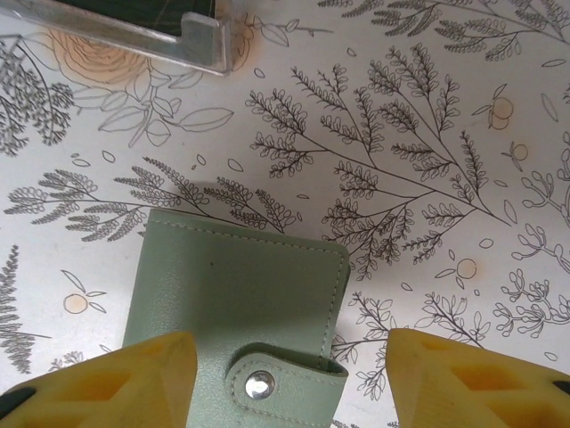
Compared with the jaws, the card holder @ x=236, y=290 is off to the left.
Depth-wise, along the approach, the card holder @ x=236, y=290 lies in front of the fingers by 2.3cm.
